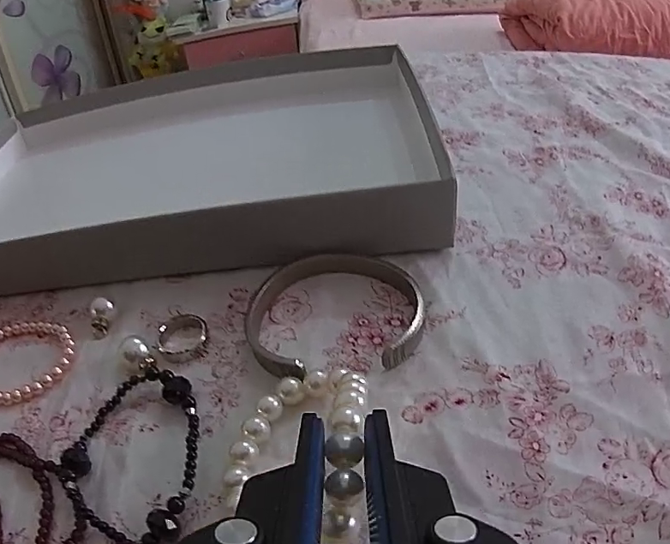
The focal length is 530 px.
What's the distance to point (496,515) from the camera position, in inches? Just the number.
5
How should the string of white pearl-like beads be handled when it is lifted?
Grip gently and lift slowly, without pulling.
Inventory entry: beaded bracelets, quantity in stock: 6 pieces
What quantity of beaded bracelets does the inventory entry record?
The entry records 6 pieces.
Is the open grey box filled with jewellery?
No, the visible interior of the box is empty.
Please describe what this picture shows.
A gripper is positioned over a string of pearl-like beads on a floral sheet, with other beaded jewellery, a ring, an open metal cuff and an empty grey box nearby.
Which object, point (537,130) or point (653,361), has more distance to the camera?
point (537,130)
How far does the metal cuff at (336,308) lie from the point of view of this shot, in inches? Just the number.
8
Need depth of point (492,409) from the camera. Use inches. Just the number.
6
